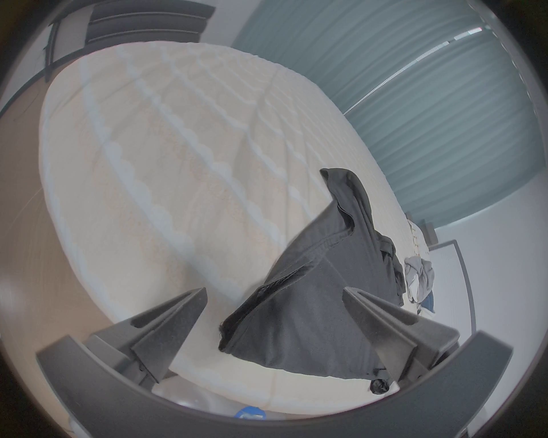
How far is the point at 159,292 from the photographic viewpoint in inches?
3.33

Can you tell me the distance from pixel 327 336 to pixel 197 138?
0.916ft

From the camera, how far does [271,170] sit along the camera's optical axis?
192 mm

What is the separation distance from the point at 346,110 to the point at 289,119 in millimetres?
1359

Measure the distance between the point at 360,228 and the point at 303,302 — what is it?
0.754 ft

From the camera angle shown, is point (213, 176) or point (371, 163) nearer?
point (213, 176)

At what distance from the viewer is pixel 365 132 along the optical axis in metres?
1.179

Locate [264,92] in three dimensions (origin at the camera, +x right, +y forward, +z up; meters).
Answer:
(-0.020, 0.271, 0.284)

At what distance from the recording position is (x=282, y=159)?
0.700 ft

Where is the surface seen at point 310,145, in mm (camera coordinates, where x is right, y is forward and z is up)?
(79, 296, 158)

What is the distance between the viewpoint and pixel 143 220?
0.092 meters

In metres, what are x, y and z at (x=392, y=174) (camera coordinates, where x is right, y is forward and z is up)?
(1.245, 1.251, 0.463)

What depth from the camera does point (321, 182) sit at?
263mm

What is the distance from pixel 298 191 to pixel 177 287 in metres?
0.183

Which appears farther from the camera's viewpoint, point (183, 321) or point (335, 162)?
point (335, 162)

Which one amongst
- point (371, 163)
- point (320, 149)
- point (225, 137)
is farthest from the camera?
point (371, 163)

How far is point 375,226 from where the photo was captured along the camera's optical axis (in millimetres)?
381

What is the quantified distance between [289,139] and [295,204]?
0.136m

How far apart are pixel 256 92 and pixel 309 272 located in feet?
1.135

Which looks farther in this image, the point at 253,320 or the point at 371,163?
the point at 371,163

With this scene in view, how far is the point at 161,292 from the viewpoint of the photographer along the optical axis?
0.085 m

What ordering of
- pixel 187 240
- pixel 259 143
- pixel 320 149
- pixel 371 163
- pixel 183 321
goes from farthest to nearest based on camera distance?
pixel 371 163, pixel 320 149, pixel 259 143, pixel 187 240, pixel 183 321

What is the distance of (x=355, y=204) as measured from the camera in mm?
307
